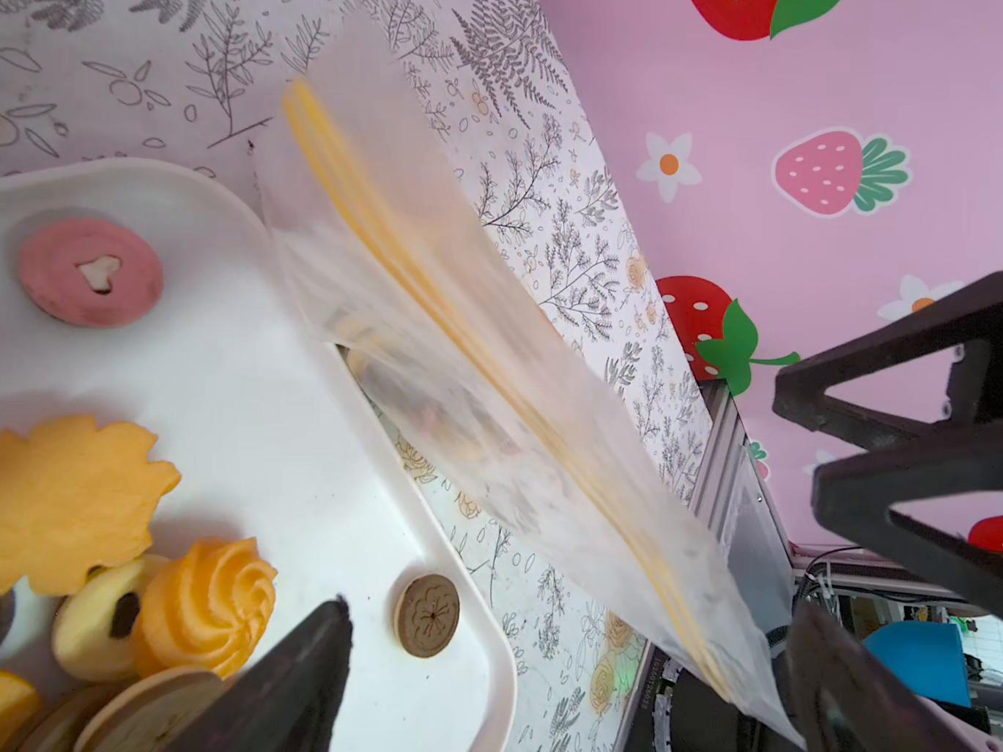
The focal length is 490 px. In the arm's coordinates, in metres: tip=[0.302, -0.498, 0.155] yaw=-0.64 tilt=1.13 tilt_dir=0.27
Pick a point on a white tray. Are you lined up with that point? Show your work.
White tray: pixel (247, 398)
Spot straight below the gripper: (274, 575)
Error right in the picture ≈ -0.019 m
Error up in the picture ≈ 0.056 m
Picture right, in the arm's axes = (cos(yaw), sin(yaw)) = (cos(-0.64), sin(-0.64)) = (0.802, -0.597)
Picture up, in the arm's axes = (-sin(yaw), cos(yaw)) = (0.597, 0.802)
Move = error right × picture right + error up × picture up = -0.019 × (0.802, -0.597) + 0.056 × (0.597, 0.802) = (0.018, 0.056) m
New position = tip + move = (0.302, -0.498) + (0.018, 0.056) = (0.320, -0.442) m
Length of the move = √(0.018² + 0.056²) = 0.059 m
Lined up (within 0.02 m)? 0.059 ≥ 0.02, so no
